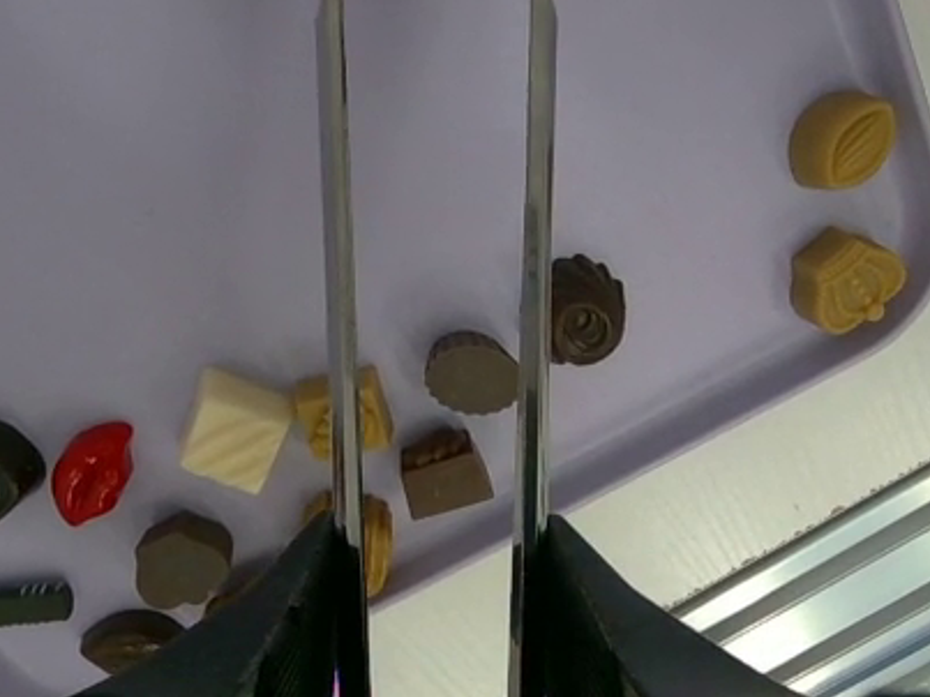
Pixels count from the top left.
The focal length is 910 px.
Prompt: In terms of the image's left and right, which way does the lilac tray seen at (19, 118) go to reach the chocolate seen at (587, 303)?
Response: Right

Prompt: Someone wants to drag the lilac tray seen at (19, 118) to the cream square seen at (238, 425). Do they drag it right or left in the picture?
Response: Right

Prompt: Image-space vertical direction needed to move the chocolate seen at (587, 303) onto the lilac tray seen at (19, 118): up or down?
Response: Up

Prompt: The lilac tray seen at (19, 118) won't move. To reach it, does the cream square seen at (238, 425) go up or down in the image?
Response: Up

